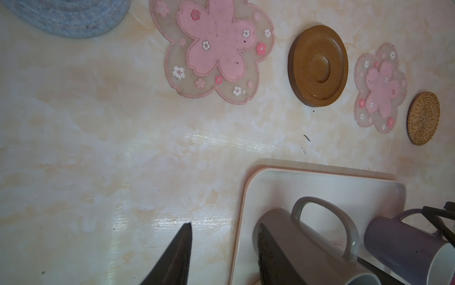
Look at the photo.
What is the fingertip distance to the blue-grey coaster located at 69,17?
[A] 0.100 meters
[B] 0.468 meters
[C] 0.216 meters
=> [C] 0.216 meters
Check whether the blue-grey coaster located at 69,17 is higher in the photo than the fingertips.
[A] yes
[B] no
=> [A] yes
